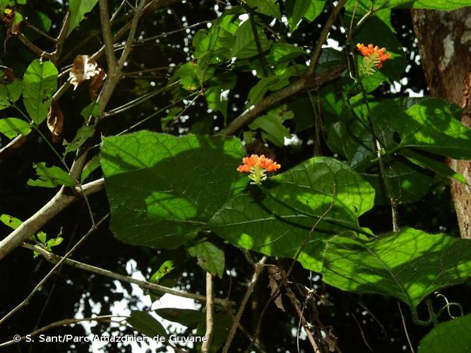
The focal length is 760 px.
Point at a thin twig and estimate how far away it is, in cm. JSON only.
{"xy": [122, 277], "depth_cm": 74.5}
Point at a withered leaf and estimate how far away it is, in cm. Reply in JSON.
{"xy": [275, 286], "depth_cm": 75.5}
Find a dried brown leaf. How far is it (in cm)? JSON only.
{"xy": [55, 121], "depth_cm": 75.5}
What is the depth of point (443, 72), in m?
0.77
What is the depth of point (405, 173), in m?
0.81
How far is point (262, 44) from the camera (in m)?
0.86
